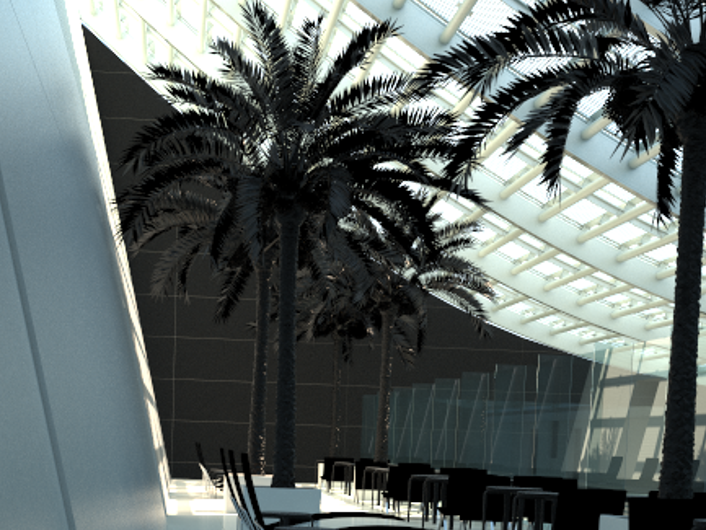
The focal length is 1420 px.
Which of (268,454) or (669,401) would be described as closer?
(669,401)

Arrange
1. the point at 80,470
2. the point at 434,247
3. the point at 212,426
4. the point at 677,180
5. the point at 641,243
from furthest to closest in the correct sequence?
1. the point at 212,426
2. the point at 641,243
3. the point at 677,180
4. the point at 434,247
5. the point at 80,470

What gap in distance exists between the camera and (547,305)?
38.1 metres

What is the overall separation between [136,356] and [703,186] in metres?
11.5

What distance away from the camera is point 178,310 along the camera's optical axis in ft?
142

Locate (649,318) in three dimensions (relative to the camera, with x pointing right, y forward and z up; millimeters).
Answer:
(7715, 38265, -1441)

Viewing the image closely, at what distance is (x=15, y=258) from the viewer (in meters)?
4.36

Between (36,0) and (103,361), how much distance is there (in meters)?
2.77

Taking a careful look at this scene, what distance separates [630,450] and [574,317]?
64.7 ft

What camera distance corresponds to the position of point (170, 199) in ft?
78.9

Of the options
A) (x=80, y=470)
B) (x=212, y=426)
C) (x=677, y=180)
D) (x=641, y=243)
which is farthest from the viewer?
(x=212, y=426)

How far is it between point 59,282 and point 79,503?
67.4 inches

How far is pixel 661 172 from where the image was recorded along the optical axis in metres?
15.6

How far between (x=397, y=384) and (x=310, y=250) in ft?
64.1

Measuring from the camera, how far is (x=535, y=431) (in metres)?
21.4

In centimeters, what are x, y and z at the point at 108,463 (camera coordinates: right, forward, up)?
(-122, 708, -97)

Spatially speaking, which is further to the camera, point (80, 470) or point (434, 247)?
point (434, 247)

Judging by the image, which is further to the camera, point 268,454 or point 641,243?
point 268,454

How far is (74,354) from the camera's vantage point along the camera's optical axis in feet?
20.1

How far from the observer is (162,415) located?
4287cm

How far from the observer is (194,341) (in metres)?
43.2

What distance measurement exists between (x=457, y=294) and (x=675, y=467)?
64.0 ft

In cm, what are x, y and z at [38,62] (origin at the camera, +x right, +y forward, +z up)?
(-181, 864, 112)
